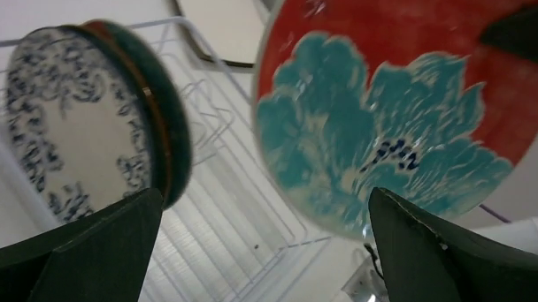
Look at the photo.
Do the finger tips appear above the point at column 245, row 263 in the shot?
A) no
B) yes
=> B
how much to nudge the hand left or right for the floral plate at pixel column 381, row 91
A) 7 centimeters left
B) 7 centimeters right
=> B
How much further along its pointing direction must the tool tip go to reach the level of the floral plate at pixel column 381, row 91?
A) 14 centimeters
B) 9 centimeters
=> B
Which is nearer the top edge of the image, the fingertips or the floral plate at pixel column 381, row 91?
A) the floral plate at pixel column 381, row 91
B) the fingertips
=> A
